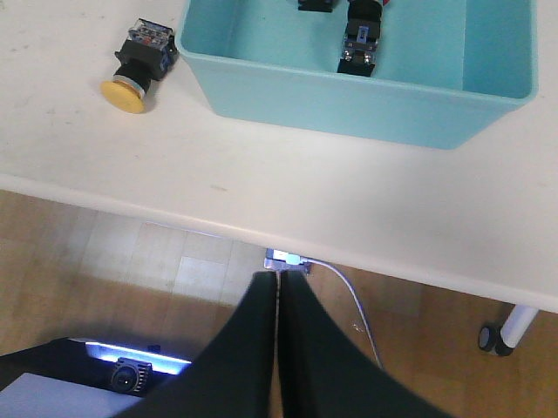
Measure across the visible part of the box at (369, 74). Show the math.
Real span ≈ 22.9 cm
Opposite edges: (194, 74), (535, 74)
Apparent span = 535 − 194 = 341 px
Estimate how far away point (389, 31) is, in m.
0.40
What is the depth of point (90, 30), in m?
0.41
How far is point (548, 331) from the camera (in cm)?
115.4
